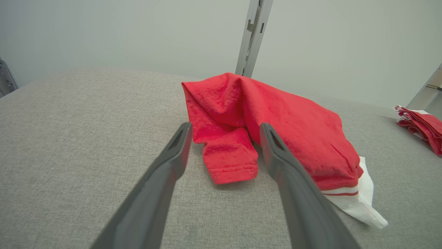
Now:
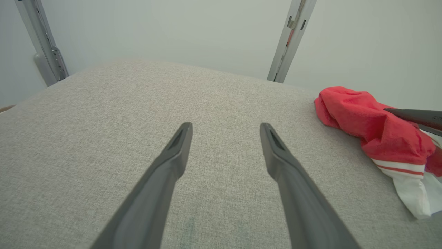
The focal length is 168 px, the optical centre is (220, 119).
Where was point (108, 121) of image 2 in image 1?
[53, 137]
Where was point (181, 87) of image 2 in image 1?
[138, 95]
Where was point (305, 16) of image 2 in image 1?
[262, 19]
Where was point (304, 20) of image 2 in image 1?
[262, 23]
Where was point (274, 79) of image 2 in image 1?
hidden
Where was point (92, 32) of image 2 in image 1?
[43, 41]
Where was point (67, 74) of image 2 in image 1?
[18, 89]
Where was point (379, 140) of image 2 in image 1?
moved
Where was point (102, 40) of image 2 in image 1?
[55, 50]
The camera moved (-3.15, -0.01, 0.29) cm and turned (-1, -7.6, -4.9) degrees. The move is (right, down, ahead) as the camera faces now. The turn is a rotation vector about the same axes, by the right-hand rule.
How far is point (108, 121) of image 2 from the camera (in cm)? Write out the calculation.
Match in image 1: (53, 137)
Lens distortion: too large to triangulate
Estimated depth ≈ 23.3 cm
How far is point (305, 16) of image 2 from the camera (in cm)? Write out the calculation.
Match in image 1: (262, 19)
Lens distortion: small
Without the rotation = (262, 19) rotated by (1, 7.6, 4.9) degrees = (296, 15)
Parallax in x = 296 − 305 = -9 px, too small to triangulate
Estimated depth ≈ 58.5 cm
